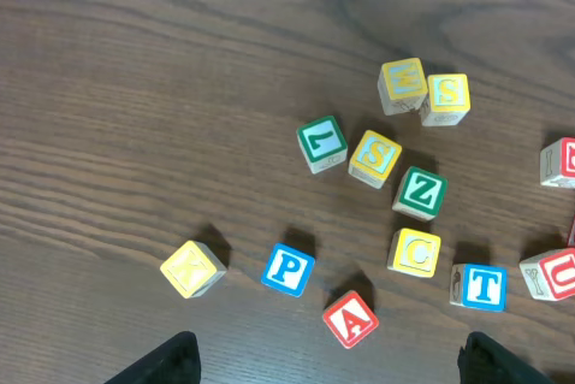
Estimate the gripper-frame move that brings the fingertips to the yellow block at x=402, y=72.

5.8 cm to the right; 4.0 cm up; 24.6 cm forward.

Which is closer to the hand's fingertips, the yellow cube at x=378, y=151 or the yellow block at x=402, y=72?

The yellow cube.

